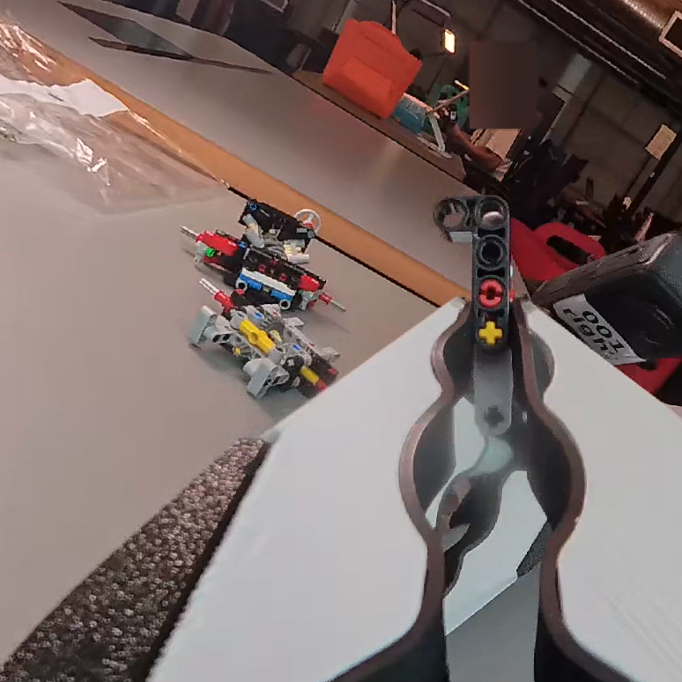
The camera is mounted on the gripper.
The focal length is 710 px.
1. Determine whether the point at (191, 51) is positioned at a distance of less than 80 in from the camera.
yes
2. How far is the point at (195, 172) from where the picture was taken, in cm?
Depth: 73.4 cm.
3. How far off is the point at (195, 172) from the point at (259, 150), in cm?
I get 13.5 cm.
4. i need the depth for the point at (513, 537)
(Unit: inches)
10.1 in, roughly.
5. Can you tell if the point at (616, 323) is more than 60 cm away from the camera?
no
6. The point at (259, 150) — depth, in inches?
I'd estimate 33.4 in.
